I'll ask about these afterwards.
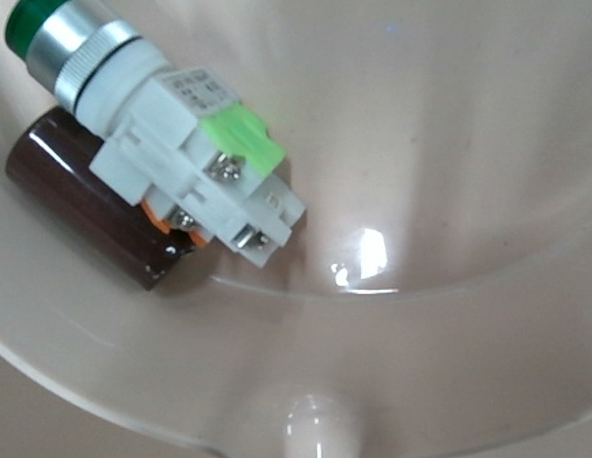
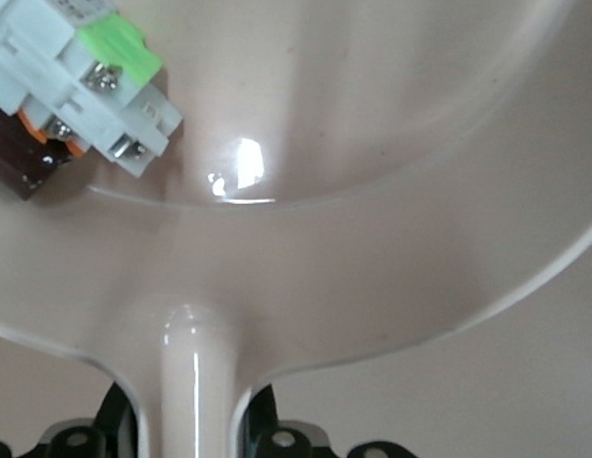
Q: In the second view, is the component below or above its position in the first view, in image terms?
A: Above.
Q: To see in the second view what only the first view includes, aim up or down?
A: Up.
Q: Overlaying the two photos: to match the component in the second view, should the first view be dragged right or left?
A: Left.
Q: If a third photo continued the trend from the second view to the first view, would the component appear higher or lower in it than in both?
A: Lower.
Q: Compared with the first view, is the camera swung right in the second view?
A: Yes.
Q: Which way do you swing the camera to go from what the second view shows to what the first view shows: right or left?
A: Left.
